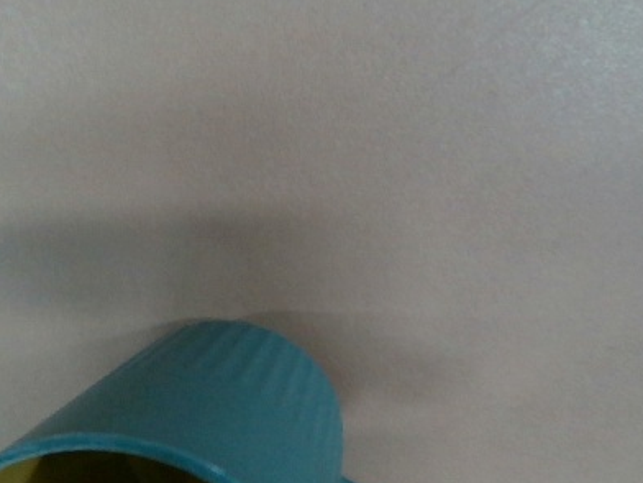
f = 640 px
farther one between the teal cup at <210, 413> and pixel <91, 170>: Pixel <91, 170>
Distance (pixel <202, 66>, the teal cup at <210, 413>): 0.11 m
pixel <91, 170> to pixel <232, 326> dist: 0.07 m
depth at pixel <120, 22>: 0.20 m
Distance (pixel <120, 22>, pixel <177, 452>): 0.14 m
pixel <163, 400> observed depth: 0.13 m
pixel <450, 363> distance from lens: 0.21 m
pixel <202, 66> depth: 0.20 m
